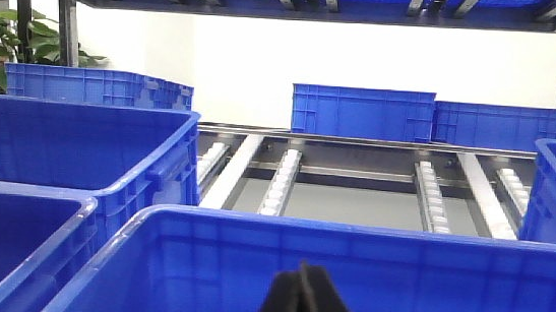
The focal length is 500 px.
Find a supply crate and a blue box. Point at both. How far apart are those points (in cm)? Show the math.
Supply crate: pixel (31, 233), depth ~ 54.7 cm
Blue box: pixel (332, 111), depth ~ 150.9 cm
Offset in the image plane ~ 47.7 cm
Depth offset = 150.9 - 54.7 = 96.2 cm
Total distance = sqrt(offset in the image plane**2 + depth offset**2) = sqrt(47.7**2 + 96.2**2) = 107.4 cm
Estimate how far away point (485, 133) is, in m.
1.786
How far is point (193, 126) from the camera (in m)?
0.783
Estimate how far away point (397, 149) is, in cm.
115.0
